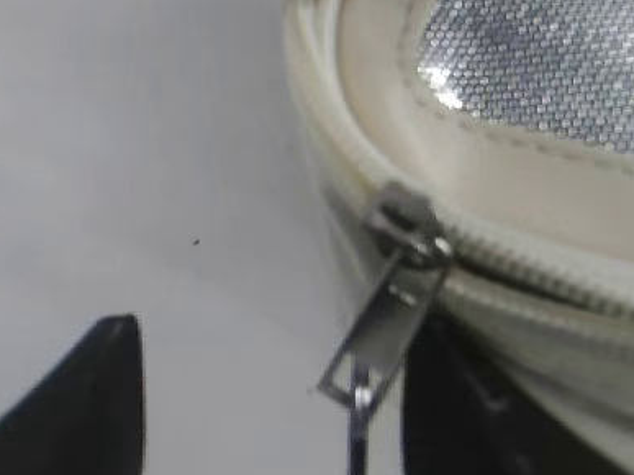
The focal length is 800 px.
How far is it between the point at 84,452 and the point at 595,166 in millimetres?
64

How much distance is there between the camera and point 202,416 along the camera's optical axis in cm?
21.7

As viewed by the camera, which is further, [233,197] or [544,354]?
[233,197]

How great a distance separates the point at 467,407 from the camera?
94mm

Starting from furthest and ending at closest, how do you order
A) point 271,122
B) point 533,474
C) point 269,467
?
point 271,122 → point 269,467 → point 533,474

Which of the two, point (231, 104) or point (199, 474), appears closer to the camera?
point (199, 474)

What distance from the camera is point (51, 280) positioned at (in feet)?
0.763

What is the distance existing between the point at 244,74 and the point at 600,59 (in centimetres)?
17.0

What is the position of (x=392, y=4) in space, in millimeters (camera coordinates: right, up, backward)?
(10, 30, -101)

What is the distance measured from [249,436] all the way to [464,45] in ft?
0.467

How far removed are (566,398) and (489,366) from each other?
0.011 m

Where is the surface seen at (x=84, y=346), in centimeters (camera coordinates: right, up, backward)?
(-3.0, -1.4, -10.5)

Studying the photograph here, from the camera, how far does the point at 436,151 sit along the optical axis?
0.307ft

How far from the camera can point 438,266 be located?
91 millimetres

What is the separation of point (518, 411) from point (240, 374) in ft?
0.443

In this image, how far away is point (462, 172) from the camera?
0.304 feet

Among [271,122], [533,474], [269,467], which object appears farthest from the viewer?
[271,122]

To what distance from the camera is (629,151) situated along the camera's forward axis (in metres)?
0.094

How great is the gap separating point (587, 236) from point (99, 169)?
184 mm

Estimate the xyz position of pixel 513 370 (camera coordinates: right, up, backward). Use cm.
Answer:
(2.4, -1.6, -10.5)

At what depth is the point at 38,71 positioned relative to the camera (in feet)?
0.851

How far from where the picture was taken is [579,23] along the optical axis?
0.328 feet

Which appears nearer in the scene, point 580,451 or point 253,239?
point 580,451
